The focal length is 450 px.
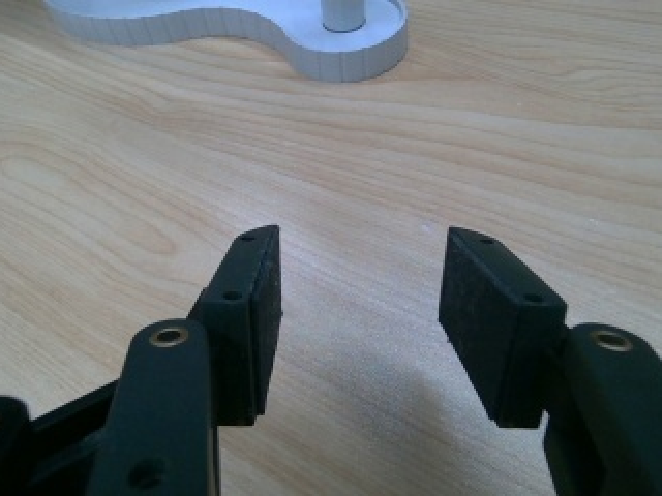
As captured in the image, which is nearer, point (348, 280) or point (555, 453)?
point (555, 453)

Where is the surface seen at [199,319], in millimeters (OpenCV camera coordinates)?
(-21, 12, 73)

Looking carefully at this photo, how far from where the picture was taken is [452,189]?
0.162 m

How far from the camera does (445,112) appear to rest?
0.186 metres

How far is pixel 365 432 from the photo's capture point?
117mm

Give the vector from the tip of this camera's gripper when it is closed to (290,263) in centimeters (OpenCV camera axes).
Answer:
(-2.1, -0.1, 3.6)

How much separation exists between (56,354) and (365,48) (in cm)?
16.5

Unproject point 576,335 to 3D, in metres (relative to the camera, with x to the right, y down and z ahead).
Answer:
(0.038, 0.013, 0.069)

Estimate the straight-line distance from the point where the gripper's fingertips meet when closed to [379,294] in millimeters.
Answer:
30

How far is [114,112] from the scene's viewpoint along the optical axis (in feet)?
0.673

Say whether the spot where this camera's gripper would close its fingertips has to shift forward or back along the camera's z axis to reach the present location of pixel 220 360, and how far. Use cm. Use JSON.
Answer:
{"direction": "back", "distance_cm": 3.9}

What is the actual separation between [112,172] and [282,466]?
0.439ft

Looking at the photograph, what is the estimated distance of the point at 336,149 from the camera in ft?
0.587

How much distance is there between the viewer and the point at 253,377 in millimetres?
76

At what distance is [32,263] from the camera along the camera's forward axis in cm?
15.7

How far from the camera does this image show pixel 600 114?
17.8 centimetres

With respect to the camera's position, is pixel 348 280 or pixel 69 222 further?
pixel 69 222

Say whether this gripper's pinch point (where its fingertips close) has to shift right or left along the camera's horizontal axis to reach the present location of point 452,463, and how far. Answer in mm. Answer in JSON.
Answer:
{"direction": "right", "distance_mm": 22}

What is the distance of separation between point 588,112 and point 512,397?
0.486ft

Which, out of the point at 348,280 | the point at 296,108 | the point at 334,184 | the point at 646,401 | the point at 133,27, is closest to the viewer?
the point at 646,401

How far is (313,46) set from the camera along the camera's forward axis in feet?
0.649

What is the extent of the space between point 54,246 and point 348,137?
0.118 meters

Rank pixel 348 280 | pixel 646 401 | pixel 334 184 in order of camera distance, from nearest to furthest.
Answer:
pixel 646 401, pixel 348 280, pixel 334 184

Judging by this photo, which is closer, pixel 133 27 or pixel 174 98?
pixel 174 98

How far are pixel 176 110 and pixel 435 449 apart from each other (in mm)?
173

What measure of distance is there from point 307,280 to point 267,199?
1.53 inches

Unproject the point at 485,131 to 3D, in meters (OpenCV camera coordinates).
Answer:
(0.061, -0.046, 0.178)
